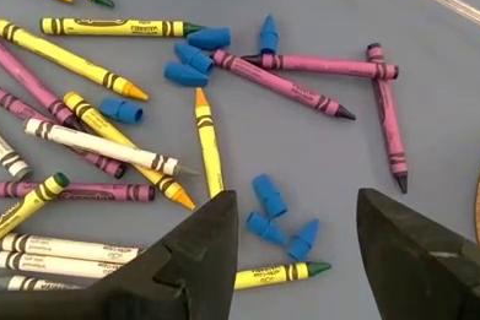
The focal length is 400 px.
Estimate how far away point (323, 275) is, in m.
0.218
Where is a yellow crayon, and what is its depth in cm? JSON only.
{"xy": [19, 36], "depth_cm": 21.6}
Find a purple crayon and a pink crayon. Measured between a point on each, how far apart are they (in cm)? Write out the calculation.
Purple crayon: pixel (228, 61), depth ≈ 23.0 cm
Pink crayon: pixel (381, 86), depth ≈ 23.9 cm
Offset across the image ≈ 9.1 cm
Depth offset = 23.9 − 23.0 = 0.9 cm
Distance = √(offset across the image² + depth offset²) = √(9.1² + 0.9²) = 9.1 cm
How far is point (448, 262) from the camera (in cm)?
6.6
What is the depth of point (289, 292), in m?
0.214
